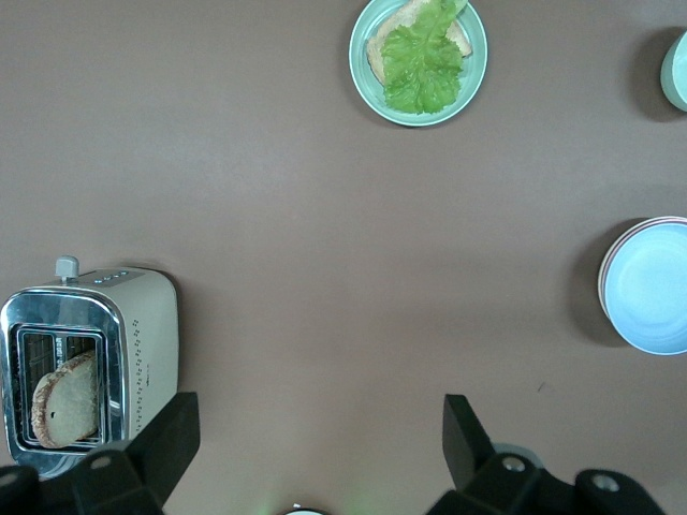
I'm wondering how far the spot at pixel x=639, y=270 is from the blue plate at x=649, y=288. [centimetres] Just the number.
3.3
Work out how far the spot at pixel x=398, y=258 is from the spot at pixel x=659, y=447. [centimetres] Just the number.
55.5
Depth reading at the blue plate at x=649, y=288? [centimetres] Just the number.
64.7
